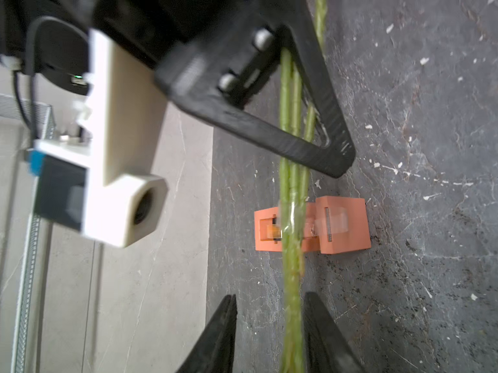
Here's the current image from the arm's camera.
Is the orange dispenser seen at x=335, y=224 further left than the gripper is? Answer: no
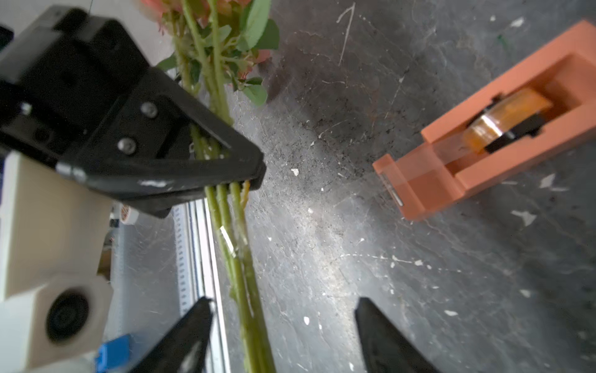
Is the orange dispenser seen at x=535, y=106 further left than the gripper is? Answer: no
